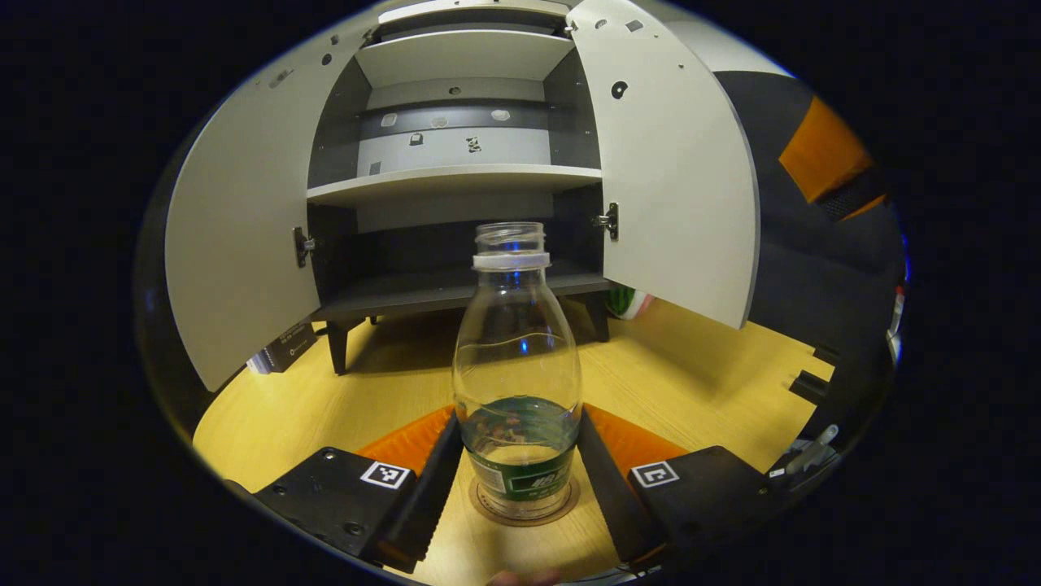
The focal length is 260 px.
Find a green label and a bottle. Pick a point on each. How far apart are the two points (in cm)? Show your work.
Green label: at (518, 483), depth ≈ 9.9 cm
Bottle: at (515, 365), depth ≈ 10.2 cm
Offset in the image plane ≈ 7.5 cm
Depth offset = 10.2 − 9.9 = 0.3 cm
Distance = √(offset in the image plane² + depth offset²) = √(7.5² + 0.3²) = 7.5 cm
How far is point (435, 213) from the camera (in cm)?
53.3
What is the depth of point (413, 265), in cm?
55.8
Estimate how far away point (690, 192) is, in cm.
21.5
